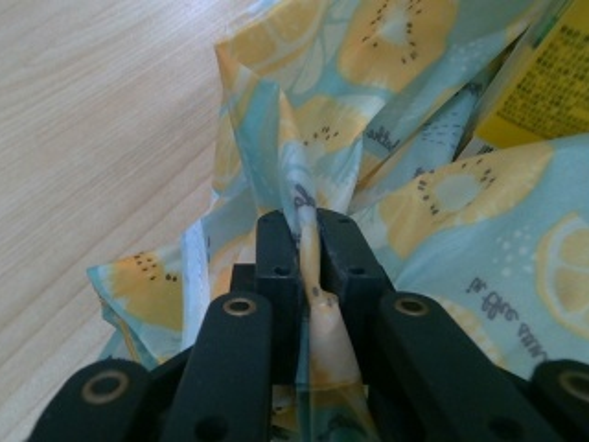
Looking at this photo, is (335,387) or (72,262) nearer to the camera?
(335,387)

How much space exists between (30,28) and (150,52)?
0.07 metres

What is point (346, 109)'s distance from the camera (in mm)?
150

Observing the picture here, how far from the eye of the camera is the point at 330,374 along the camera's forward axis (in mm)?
76

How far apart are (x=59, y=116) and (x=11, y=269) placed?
7.2 cm

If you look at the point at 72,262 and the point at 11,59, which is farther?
the point at 11,59

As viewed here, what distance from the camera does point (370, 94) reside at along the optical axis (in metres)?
0.15

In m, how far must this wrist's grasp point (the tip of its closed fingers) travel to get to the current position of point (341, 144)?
0.05

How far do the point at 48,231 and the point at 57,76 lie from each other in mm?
81

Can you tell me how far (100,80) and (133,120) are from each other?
3.1 centimetres

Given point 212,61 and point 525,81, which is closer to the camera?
point 525,81

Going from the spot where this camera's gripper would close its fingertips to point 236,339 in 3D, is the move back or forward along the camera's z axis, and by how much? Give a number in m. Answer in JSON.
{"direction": "back", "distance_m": 0.051}

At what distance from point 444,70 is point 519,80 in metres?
0.03

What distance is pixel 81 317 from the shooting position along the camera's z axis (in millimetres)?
141

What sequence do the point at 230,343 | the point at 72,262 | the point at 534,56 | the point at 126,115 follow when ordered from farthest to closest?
the point at 126,115, the point at 72,262, the point at 534,56, the point at 230,343

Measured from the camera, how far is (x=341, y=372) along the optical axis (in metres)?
0.08

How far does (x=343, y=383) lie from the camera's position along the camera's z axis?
3.00 inches

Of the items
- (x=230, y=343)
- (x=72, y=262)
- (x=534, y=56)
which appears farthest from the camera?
(x=72, y=262)

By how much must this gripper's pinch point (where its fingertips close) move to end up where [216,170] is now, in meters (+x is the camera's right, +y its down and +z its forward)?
(-0.033, -0.028, 0.049)

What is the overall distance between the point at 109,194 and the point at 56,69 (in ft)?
0.26

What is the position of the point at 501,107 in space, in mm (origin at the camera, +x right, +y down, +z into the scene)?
(66, -36, 133)

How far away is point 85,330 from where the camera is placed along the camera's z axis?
0.14m

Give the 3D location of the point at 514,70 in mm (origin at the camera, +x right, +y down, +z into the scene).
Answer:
(66, -45, 125)

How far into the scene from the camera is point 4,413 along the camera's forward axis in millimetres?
127

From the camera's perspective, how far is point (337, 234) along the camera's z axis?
94 mm

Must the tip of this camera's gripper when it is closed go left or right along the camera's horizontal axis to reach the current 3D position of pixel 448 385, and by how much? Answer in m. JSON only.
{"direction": "right", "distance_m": 0.020}

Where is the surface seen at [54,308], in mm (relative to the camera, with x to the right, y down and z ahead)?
(-90, 33, 142)
